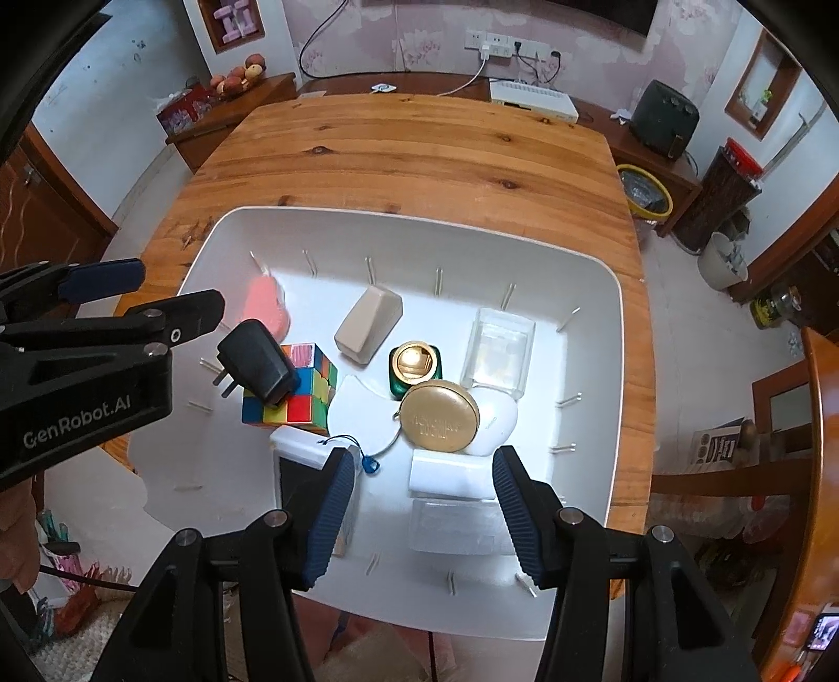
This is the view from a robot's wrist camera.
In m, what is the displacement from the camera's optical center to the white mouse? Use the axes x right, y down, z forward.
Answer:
(0.051, 0.039, 0.225)
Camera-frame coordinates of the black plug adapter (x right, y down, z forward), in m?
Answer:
(-0.099, -0.006, 0.175)
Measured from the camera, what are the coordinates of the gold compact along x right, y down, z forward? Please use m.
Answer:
(0.009, 0.028, 0.200)
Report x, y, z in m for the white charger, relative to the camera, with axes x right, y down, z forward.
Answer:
(0.015, 0.062, 0.187)
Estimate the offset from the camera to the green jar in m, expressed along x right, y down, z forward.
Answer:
(-0.007, -0.002, 0.211)
